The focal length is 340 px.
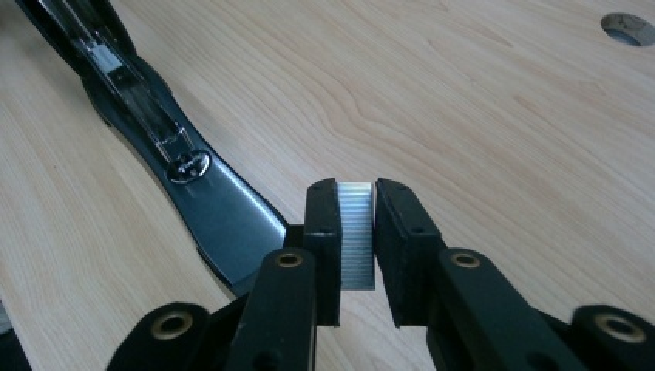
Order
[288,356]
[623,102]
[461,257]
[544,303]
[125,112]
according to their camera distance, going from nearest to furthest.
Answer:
[288,356] < [461,257] < [544,303] < [125,112] < [623,102]

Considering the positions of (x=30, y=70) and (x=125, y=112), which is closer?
(x=125, y=112)

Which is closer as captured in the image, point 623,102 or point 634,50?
point 623,102

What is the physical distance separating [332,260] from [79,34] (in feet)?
0.861

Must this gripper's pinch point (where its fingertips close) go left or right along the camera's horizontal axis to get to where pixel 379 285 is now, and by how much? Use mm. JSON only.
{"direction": "right", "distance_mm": 22}

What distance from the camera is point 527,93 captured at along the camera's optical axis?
0.273 metres

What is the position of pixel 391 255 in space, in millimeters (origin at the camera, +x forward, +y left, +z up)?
(82, -16, -17)

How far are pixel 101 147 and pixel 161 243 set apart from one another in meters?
0.095

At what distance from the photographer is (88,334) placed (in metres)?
0.182

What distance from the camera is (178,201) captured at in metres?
0.207

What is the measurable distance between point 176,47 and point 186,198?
0.544 feet

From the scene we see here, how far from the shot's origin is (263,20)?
31.6 centimetres

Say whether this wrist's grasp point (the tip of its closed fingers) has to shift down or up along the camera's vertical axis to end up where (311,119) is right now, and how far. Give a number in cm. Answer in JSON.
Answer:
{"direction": "up", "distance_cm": 5.7}

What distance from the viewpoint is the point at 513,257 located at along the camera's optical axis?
0.206 m

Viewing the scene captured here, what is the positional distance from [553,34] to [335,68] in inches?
8.25

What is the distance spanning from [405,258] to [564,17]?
0.372 m

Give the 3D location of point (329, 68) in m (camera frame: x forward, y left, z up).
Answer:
(0.285, -0.002, 0.099)

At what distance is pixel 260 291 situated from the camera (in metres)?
0.061

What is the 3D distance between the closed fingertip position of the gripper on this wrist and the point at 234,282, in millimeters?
103

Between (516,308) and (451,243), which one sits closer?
(516,308)

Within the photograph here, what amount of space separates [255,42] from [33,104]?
0.603 ft

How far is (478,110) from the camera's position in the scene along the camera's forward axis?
26.3 centimetres

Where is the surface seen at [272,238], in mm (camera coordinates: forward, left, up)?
(194, 31, -31)

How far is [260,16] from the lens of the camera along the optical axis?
319 millimetres

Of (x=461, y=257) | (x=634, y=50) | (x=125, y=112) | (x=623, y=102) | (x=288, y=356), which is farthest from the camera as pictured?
(x=634, y=50)

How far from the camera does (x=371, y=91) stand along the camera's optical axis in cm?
27.2

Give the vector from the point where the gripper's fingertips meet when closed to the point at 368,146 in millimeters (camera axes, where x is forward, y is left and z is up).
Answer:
(133, -21, 35)
